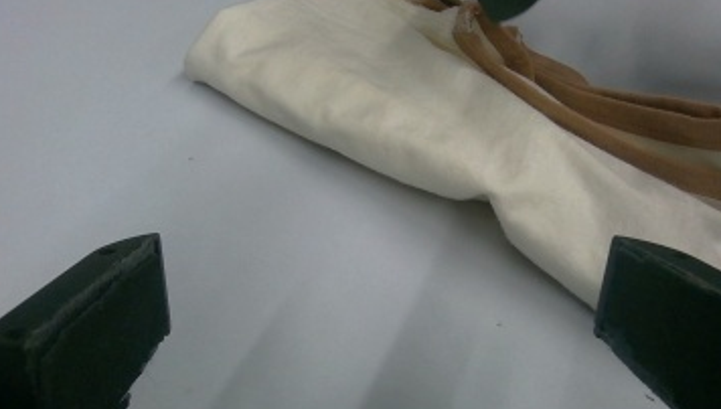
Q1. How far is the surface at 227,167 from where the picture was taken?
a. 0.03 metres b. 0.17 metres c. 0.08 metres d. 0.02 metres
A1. b

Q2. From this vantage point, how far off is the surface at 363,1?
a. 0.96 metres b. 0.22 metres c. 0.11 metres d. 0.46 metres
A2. b

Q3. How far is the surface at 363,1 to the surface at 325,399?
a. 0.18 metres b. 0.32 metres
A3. a

